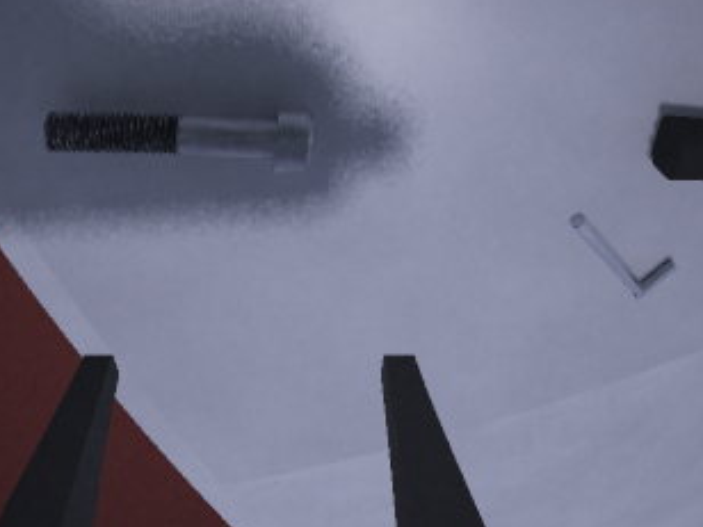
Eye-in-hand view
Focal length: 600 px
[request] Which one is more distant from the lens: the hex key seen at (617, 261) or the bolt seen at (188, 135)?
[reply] The hex key.
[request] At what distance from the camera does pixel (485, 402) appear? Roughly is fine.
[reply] 22 cm.
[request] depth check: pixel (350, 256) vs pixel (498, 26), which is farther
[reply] Pixel (350, 256).
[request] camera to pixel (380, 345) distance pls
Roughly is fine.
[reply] 20 cm.
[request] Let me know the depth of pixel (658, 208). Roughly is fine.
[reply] 18 cm.
